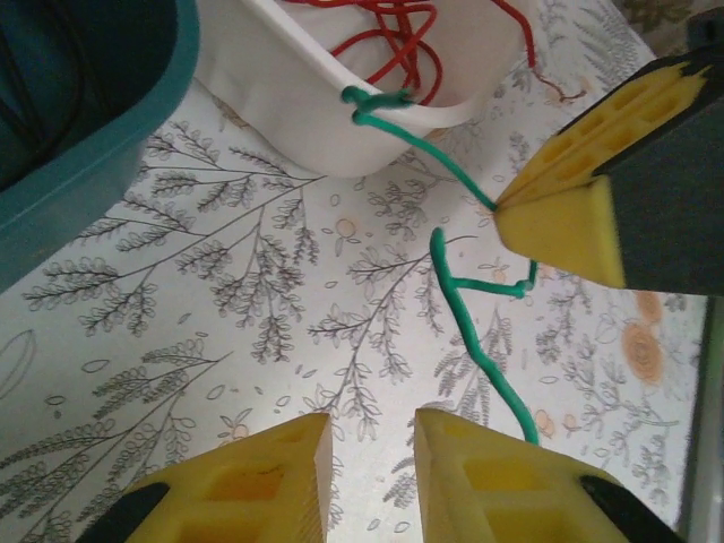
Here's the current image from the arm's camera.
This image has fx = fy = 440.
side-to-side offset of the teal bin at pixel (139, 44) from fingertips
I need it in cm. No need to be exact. left: 7 cm
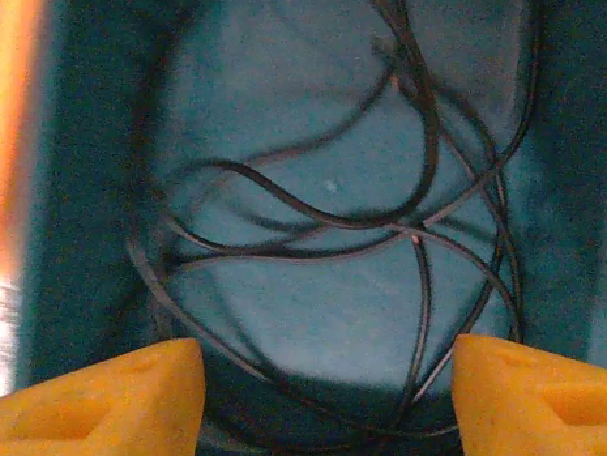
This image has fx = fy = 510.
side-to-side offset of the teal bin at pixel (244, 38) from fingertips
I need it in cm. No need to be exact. left: 3 cm
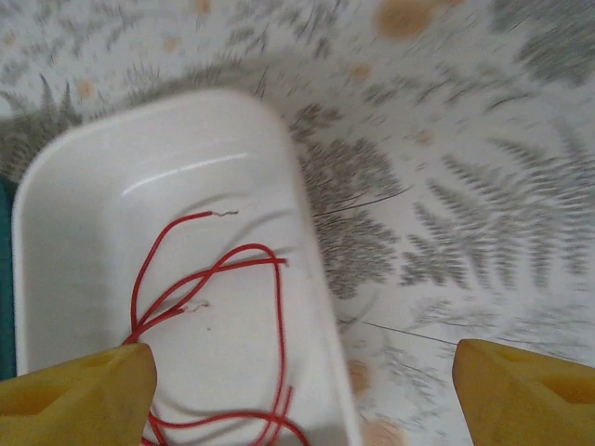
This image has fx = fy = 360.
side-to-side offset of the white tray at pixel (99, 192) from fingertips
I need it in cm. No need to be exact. left: 14 cm
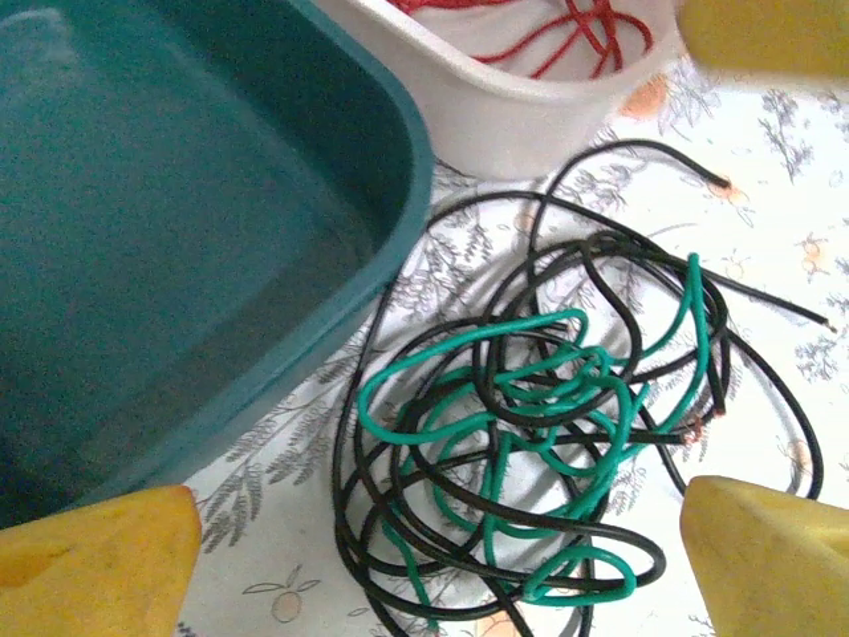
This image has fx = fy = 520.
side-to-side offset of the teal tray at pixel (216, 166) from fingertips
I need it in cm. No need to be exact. left: 9 cm
